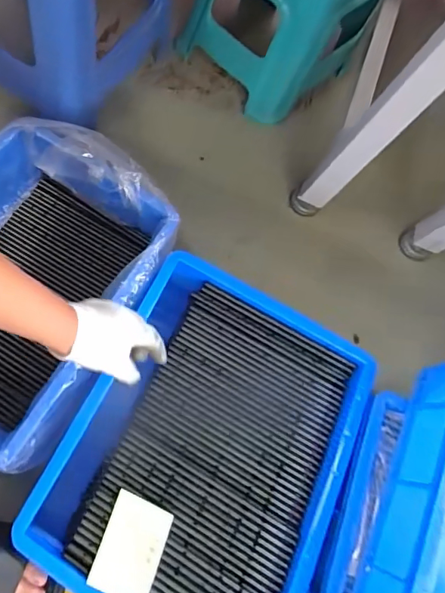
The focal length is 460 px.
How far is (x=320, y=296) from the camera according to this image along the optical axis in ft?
2.790

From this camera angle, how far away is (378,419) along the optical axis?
2.241ft

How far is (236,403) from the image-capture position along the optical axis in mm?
661

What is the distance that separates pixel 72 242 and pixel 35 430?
0.304 meters

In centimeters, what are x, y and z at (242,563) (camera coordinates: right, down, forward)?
(0.4, 28.5, 59.1)

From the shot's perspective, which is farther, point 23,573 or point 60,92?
point 60,92

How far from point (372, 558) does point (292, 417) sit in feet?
0.513

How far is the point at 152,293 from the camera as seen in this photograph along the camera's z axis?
638 mm

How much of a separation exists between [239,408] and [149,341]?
0.202 meters

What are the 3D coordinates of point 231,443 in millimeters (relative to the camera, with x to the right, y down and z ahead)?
(-5, 174, 639)

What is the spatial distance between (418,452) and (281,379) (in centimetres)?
16.2

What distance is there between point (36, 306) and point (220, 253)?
440 millimetres

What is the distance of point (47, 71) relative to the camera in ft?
2.092

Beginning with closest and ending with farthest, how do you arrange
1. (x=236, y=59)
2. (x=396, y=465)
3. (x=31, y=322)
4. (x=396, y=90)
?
(x=31, y=322) < (x=396, y=90) < (x=396, y=465) < (x=236, y=59)

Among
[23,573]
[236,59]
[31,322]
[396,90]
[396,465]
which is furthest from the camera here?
[236,59]

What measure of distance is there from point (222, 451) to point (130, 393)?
0.136 meters

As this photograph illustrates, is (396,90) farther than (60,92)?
No

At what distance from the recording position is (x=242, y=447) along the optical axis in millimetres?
644

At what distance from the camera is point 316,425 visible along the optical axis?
2.246ft

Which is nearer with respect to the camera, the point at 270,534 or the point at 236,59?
the point at 270,534

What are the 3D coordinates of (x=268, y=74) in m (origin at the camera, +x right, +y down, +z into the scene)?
(0.071, -0.404, 0.810)

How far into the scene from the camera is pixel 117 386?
25.47 inches

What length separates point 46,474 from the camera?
0.550 meters
